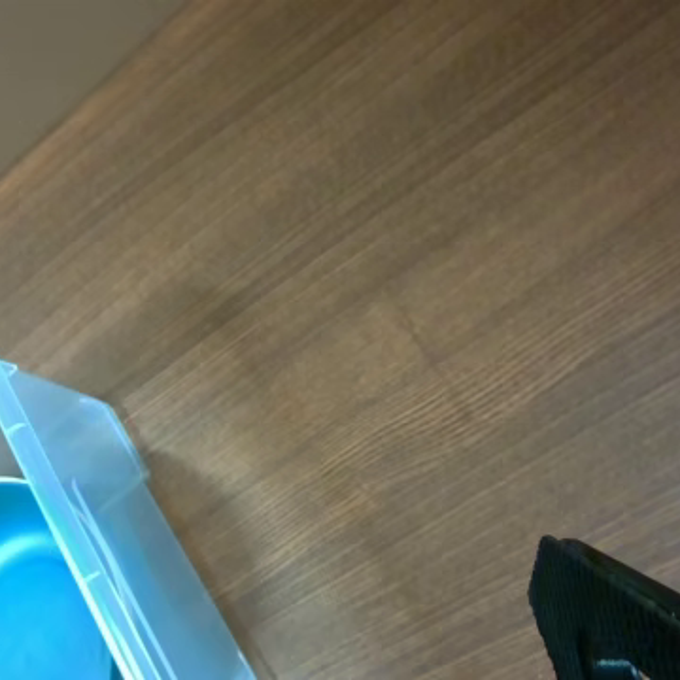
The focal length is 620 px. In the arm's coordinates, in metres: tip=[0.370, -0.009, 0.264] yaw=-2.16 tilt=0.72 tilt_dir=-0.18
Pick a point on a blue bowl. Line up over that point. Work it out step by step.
Blue bowl: pixel (23, 633)
Where the gripper would land: (420, 500)
Error right in the picture ≈ -0.240 m
Error up in the picture ≈ -0.083 m
Picture right, in the arm's axes = (cos(yaw), sin(yaw)) = (cos(-2.16), sin(-2.16)) = (-0.556, -0.831)
Picture up, in the arm's axes = (-sin(yaw), cos(yaw)) = (0.831, -0.556)
Move = error right × picture right + error up × picture up = -0.240 × (-0.556, -0.831) + (-0.083) × (0.831, -0.556) = (0.064, 0.246) m
New position = tip + move = (0.370, -0.009) + (0.064, 0.246) = (0.434, 0.237) m
Length of the move = √(0.064² + 0.246²) = 0.254 m
Lined up before the move (within 0.02 m)? 0.254 ≥ 0.02, so no
